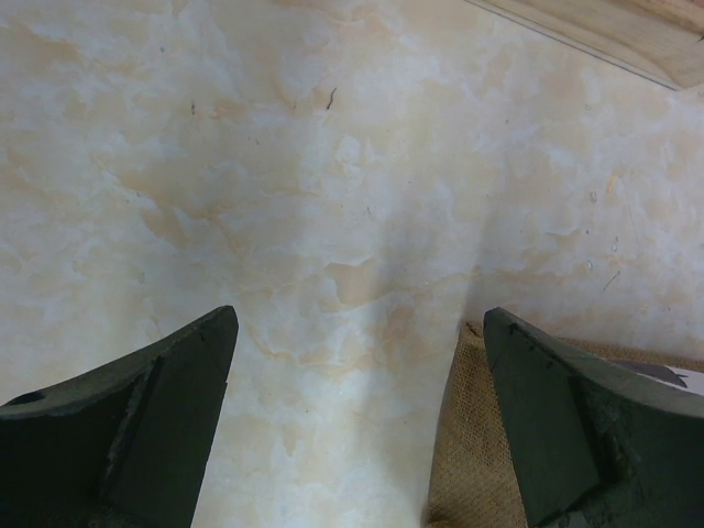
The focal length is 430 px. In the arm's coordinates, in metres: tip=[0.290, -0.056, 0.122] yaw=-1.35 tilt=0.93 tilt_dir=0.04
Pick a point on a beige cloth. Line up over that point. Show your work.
Beige cloth: pixel (473, 494)
Where the gripper would land: (320, 303)
Error right in the picture ≈ 0.097 m
Error up in the picture ≈ -0.122 m
Picture right, in the arm's axes = (cos(yaw), sin(yaw)) = (cos(-1.35), sin(-1.35)) = (0.219, -0.976)
Picture up, in the arm's axes = (-sin(yaw), cos(yaw)) = (0.976, 0.219)
Move = error right × picture right + error up × picture up = 0.097 × (0.219, -0.976) + (-0.122) × (0.976, 0.219) = (-0.098, -0.121) m
Goal = tip + move = (0.290, -0.056) + (-0.098, -0.121) = (0.192, -0.177) m
Distance to move = √((-0.098)² + (-0.121)²) = 0.156 m
Lined up to begin with (within 0.02 m)? 0.156 ≥ 0.02, so no
